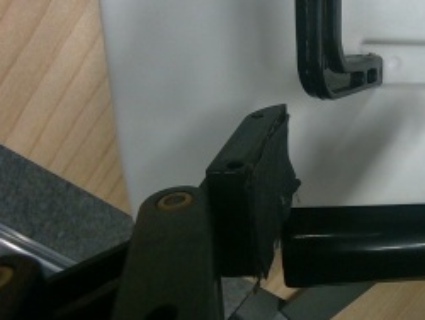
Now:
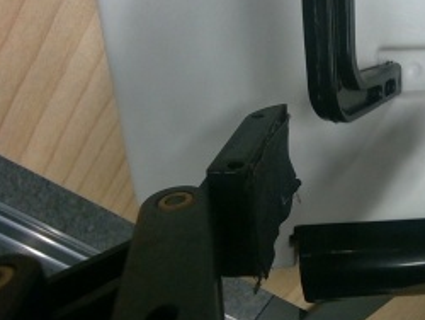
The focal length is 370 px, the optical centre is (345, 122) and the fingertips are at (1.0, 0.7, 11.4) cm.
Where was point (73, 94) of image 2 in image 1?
[65, 77]
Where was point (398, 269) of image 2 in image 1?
[379, 253]
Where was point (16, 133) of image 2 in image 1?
[3, 113]
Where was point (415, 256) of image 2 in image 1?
[395, 240]
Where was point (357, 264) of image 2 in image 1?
[340, 248]
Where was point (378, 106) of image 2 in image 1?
[361, 90]
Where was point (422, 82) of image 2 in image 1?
[402, 75]
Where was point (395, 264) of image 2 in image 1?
[375, 248]
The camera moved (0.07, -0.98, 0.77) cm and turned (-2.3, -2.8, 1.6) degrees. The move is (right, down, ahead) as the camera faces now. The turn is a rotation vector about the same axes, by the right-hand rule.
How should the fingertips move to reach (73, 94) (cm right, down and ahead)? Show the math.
Match in image 1: (65, 77)
Lens distortion: small
Without the rotation = (65, 77) rotated by (2.3, 2.8, -1.6) degrees = (90, 71)
Shift in y = 71 − 94 = -23 px
Pixels from centre = 71 − 122 = -51 px
Depth = (focal length × move down − pixels from centre × move ahead) / shift = (370 × (-0.98) − (-51) × 0.77) / (-23) = (-362.6 − (-39.27)) / (-23) = -323.33 / (-23) = 14.1 cm
Right of the camera = (x − centre x) × depth / focal length = (73 − 345) × 14.1 / 370 = -10.4 cm
Down from the camera = (y − centre y) × depth / focal length = (94 − 122) × 14.1 / 370 = -1.1 cm
From the fingertips = (right, down, depth) − fingertips = (-10.4, -1.1, 14.1) − (1.0, 0.7, 11.4) = (-11.4, -1.8, 2.7) cm
Between the fingers? no
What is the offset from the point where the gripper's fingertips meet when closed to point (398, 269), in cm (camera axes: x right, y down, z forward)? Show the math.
Match in image 1: (379, 253)
Lens distortion: small
Without the rotation = (379, 253) rotated by (2.3, 2.8, -1.6) degrees = (400, 236)
Shift in y = 236 − 269 = -33 px
Pixels from centre = 236 − 122 = 114 px
Depth = (focal length × move down − pixels from centre × move ahead) / shift = (370 × (-0.98) − 114 × 0.77) / (-33) = (-362.6 − 87.78) / (-33) = -450.38 / (-33) = 13.6 cm
Right of the camera = (x − centre x) × depth / focal length = (398 − 345) × 13.6 / 370 = 1.9 cm
Down from the camera = (y − centre y) × depth / focal length = (269 − 122) × 13.6 / 370 = 5.4 cm
From the fingertips = (right, down, depth) − fingertips = (1.9, 5.4, 13.6) − (1.0, 0.7, 11.4) = (0.9, 4.7, 2.2) cm
Between the fingers? no
